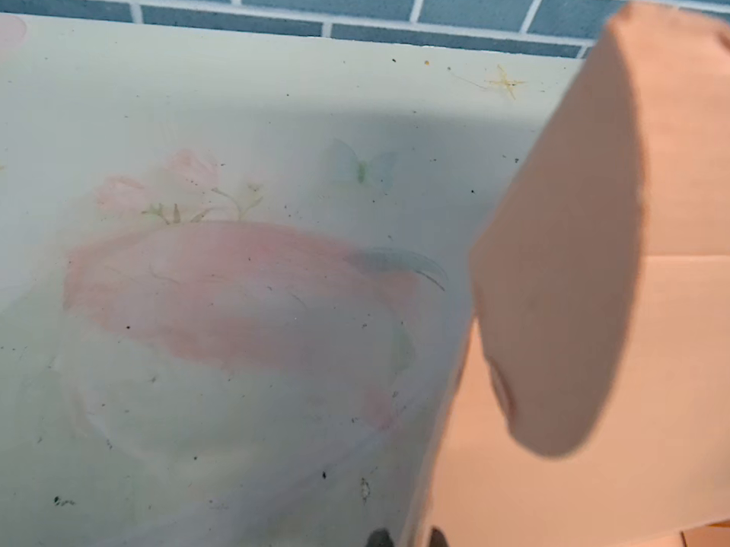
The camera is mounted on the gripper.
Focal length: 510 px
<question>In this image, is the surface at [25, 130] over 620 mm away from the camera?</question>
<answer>no</answer>
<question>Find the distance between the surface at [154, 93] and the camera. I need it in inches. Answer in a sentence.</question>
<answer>From where the picture was taken, the surface at [154, 93] is about 12.0 in away.</answer>
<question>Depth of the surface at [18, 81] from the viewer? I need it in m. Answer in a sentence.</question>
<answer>The range from the camera to the surface at [18, 81] is 0.292 m.</answer>
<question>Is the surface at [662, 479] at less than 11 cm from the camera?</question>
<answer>no</answer>
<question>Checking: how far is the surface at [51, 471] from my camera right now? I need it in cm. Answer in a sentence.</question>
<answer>In this image, the depth of the surface at [51, 471] is roughly 20.5 cm.</answer>
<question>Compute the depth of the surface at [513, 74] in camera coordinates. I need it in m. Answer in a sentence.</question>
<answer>The distance from the camera to the surface at [513, 74] is 0.377 m.</answer>
